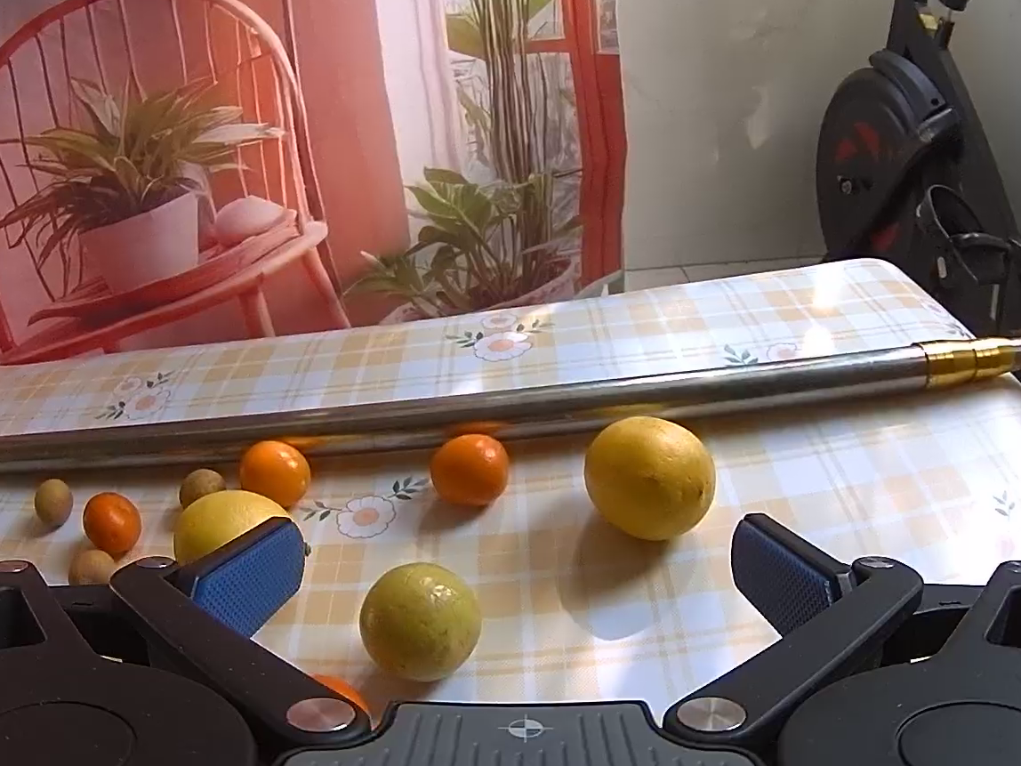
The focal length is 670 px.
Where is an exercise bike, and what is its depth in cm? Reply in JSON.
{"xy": [958, 170], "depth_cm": 83.4}
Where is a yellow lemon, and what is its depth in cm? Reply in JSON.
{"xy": [647, 476], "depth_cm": 27.5}
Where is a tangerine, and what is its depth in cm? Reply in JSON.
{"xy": [470, 470], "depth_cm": 32.0}
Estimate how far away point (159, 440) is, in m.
0.362
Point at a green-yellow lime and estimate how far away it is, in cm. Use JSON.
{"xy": [420, 620], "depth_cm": 23.3}
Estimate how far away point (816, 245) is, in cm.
146.5
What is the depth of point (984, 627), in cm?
6.2
